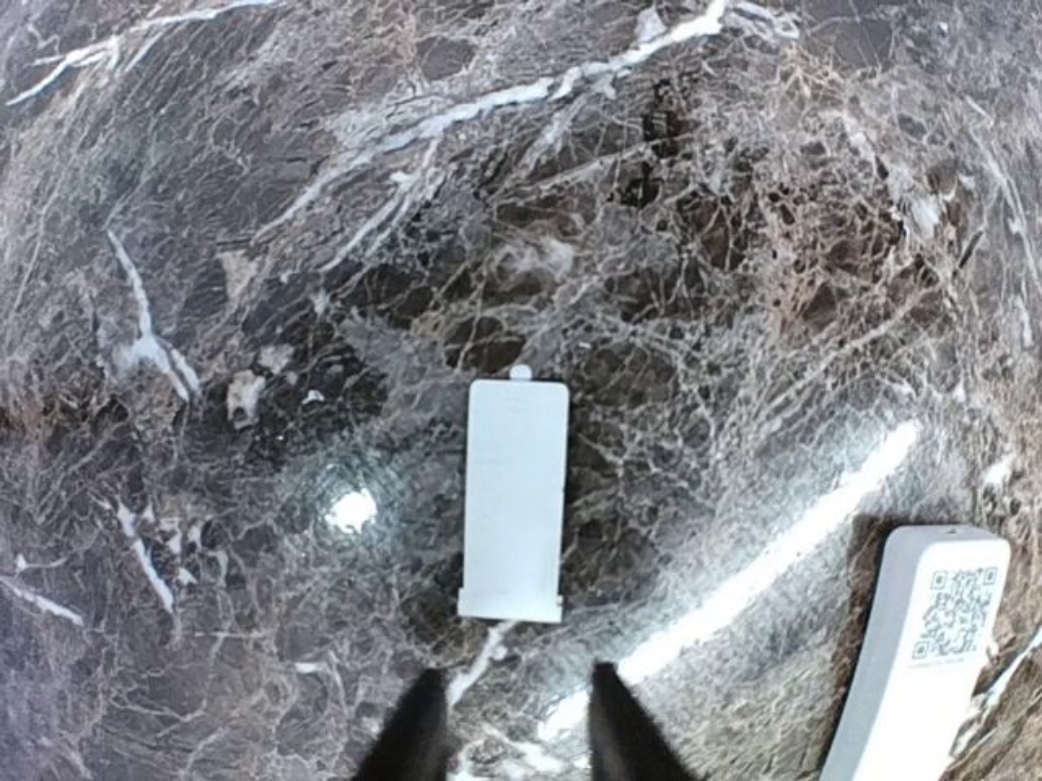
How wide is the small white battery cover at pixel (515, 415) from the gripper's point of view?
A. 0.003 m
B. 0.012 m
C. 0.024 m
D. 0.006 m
C
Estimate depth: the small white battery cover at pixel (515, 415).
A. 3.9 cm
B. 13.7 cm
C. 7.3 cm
B
